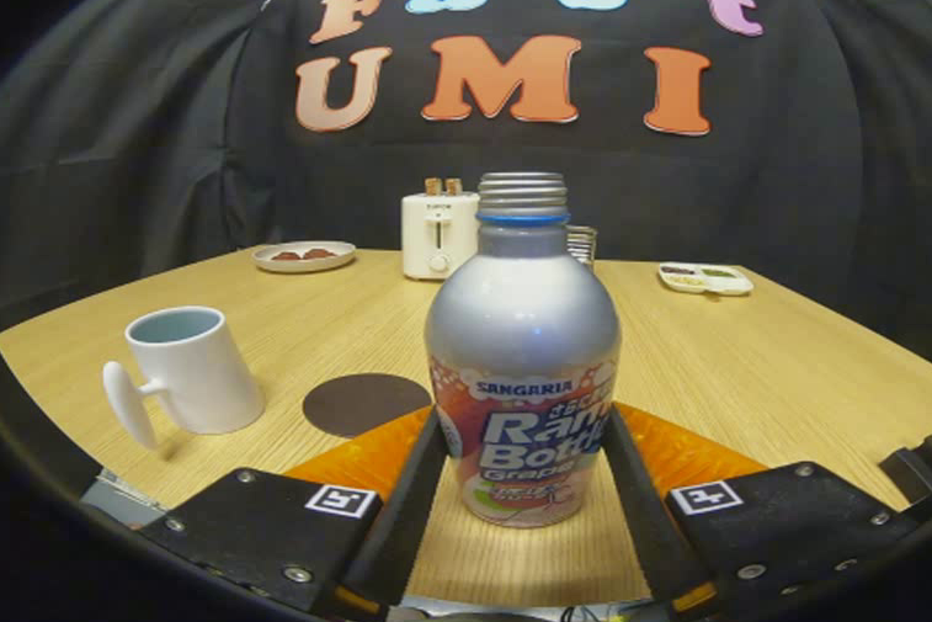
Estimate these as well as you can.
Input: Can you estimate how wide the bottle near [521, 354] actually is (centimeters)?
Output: 6.0 centimeters
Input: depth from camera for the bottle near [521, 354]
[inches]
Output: 4.3 inches
